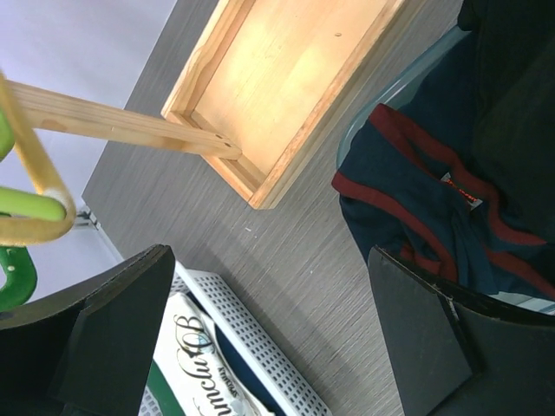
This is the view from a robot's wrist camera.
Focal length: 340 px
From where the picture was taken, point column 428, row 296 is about nine centimetres away.
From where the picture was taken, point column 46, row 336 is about seven centimetres away.
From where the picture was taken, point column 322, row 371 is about forty-seven centimetres away.
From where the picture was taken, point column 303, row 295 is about forty-eight centimetres away.
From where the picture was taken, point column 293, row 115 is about forty-eight centimetres away.
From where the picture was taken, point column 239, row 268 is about fifty-three centimetres away.
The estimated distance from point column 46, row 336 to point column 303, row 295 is forty-three centimetres.
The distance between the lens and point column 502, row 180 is twenty-two centimetres.
